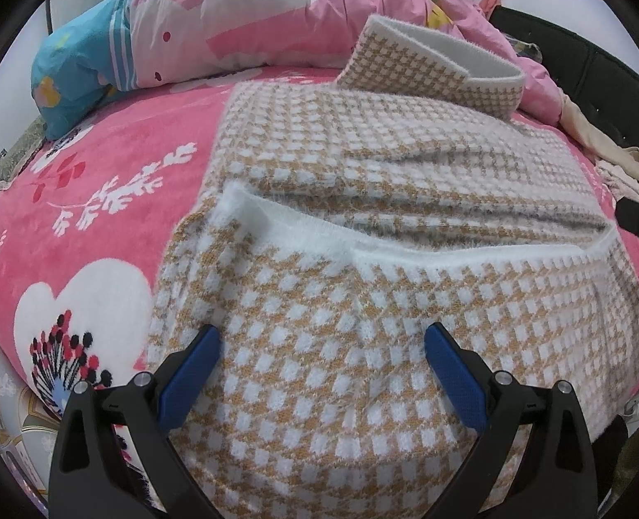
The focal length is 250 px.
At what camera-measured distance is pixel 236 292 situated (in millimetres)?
110

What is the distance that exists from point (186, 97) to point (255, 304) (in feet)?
1.317

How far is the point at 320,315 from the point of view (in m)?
0.106

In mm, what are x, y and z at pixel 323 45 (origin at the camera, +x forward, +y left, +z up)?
(307, -6, 354)

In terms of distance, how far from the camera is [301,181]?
0.131 m

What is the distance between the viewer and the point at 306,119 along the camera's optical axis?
161mm

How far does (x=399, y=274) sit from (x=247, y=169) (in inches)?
3.80

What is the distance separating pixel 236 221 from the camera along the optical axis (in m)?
0.115

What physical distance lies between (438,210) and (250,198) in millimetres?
103

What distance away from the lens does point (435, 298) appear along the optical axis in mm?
106

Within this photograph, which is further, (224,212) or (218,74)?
(218,74)

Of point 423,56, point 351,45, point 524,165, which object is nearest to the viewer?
point 524,165

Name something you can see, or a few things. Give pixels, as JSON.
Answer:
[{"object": "white fluffy hem band", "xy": [404, 250]}]

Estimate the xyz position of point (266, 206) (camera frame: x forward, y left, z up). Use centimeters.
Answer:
(12.8, 2.7, 2.7)

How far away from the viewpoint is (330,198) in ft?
0.435

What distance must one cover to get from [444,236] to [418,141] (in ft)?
0.227

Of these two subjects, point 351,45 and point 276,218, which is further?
point 351,45

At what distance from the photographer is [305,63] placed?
0.351m
